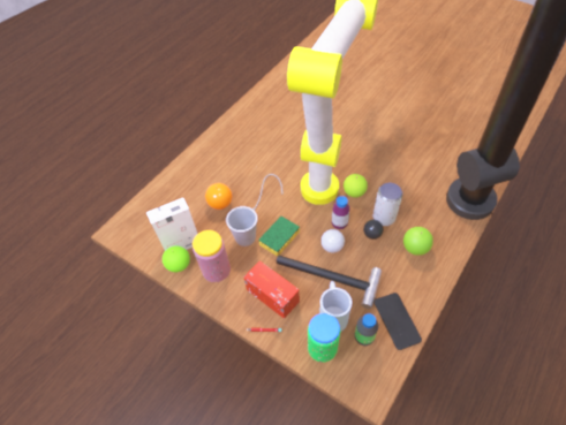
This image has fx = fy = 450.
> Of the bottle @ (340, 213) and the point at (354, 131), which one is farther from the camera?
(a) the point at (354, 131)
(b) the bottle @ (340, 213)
(a) the point at (354, 131)
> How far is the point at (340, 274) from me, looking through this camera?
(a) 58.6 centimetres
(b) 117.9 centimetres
(b) 117.9 centimetres
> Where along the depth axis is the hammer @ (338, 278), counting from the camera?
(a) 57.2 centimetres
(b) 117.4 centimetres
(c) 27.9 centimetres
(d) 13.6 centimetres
(b) 117.4 centimetres
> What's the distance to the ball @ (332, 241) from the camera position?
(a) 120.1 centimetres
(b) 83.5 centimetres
(a) 120.1 centimetres
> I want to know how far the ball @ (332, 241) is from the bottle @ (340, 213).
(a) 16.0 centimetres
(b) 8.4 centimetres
(b) 8.4 centimetres
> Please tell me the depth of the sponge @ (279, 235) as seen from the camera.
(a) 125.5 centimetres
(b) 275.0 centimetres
(a) 125.5 centimetres
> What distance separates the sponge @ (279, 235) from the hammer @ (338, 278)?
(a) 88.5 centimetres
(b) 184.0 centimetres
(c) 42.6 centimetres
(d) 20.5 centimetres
(d) 20.5 centimetres
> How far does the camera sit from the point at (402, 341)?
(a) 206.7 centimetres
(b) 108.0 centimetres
(b) 108.0 centimetres
